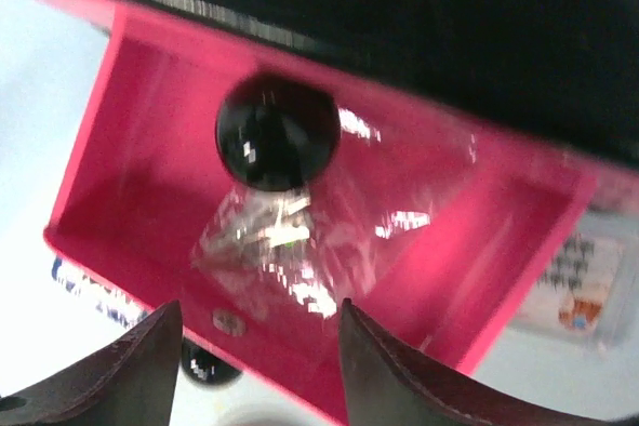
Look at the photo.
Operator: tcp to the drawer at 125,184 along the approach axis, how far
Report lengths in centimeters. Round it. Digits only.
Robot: 8
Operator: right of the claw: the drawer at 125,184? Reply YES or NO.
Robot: NO
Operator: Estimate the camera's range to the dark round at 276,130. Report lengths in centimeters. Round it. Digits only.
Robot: 11
